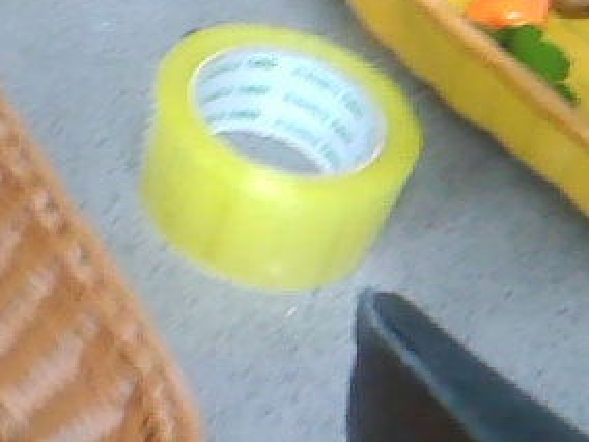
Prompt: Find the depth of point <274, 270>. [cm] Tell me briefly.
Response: Seen from the camera, point <274, 270> lies at a depth of 40.2 cm.

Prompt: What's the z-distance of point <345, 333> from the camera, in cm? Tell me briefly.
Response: From the viewpoint of this photo, point <345, 333> is 40.4 cm away.

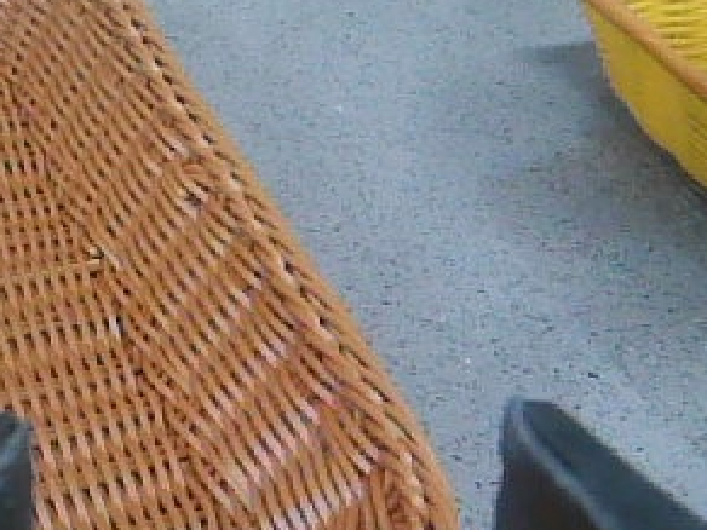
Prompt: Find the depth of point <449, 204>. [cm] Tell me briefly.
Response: Seen from the camera, point <449, 204> lies at a depth of 48.4 cm.

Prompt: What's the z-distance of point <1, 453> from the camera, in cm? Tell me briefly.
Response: From the viewpoint of this photo, point <1, 453> is 9.7 cm away.

